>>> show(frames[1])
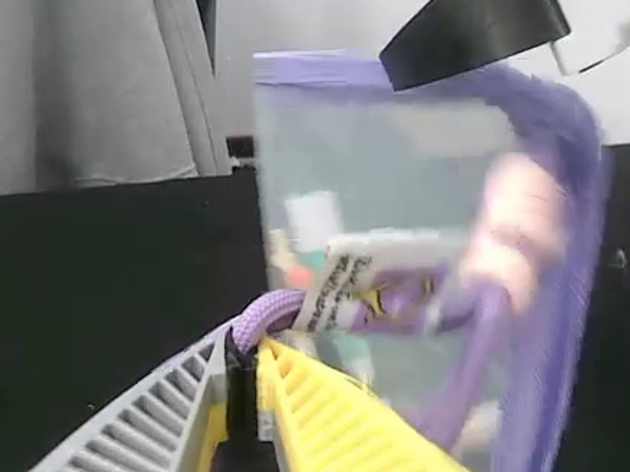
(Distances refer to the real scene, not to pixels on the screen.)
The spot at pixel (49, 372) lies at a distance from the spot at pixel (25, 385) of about 0.6 in.
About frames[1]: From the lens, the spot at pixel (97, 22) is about 23.1 in away.
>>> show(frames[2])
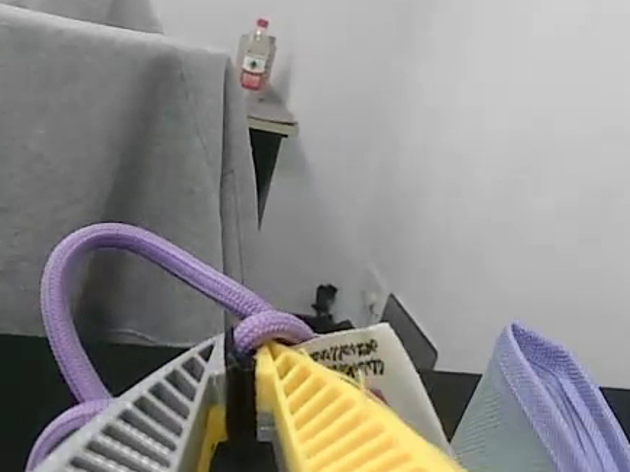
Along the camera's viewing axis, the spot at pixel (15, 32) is 21.9 in out.
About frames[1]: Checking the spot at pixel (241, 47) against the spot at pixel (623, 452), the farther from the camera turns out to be the spot at pixel (241, 47).
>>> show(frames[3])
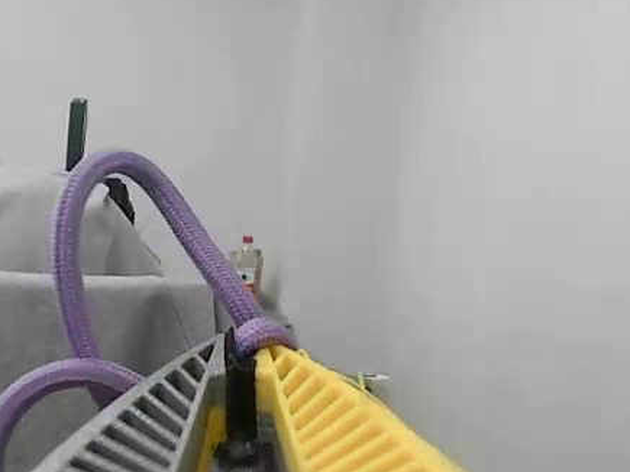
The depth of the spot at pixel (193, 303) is 28.2 in.
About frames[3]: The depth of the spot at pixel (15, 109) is 71.9 in.
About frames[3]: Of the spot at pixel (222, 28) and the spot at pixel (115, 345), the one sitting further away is the spot at pixel (222, 28).
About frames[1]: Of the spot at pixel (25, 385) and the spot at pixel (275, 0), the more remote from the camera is the spot at pixel (275, 0).
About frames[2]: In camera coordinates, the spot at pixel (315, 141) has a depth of 77.1 in.
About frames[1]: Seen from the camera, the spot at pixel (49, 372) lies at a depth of 15.9 in.
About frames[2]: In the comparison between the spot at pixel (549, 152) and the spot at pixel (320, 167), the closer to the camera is the spot at pixel (549, 152).
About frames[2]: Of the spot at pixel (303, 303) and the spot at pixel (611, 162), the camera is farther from the spot at pixel (303, 303).
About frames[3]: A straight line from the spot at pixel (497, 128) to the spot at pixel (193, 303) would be 29.4 in long.
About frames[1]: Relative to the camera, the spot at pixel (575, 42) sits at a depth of 5.4 in.
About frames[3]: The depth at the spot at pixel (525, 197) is 45.2 in.
